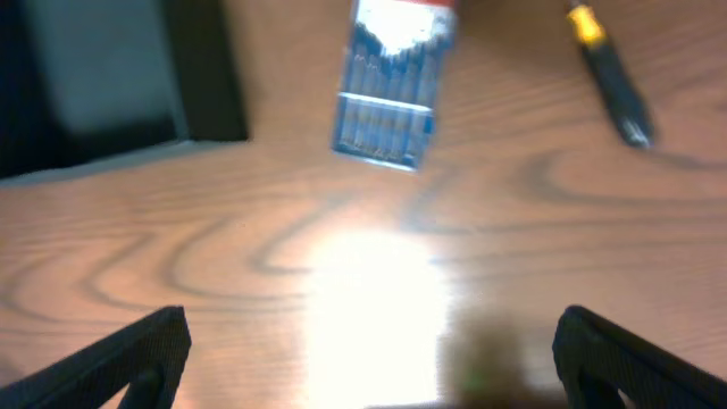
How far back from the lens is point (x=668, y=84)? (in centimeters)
approx. 24.2 cm
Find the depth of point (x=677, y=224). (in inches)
approx. 9.9 in
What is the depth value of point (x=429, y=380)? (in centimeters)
approx. 30.4 cm
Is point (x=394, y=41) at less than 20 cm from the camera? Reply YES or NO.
NO
